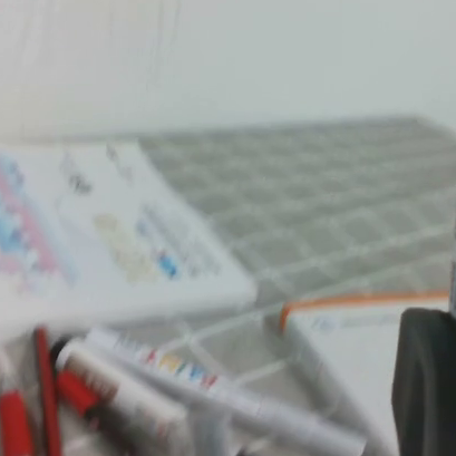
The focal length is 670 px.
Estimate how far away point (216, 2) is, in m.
0.59
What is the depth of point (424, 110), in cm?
83.9
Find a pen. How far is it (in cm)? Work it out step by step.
Pixel: (18, 448)
Opposite edges: (1, 428), (28, 425)
Size in the image = √((28 − 1)² + (428 − 425)²) = 27 px
Physical size ≈ 1.2 cm
Depth = focal length × physical size ÷ size in the image = 670 × 1.2 ÷ 27 = 29.8 cm
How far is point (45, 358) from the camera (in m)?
0.33
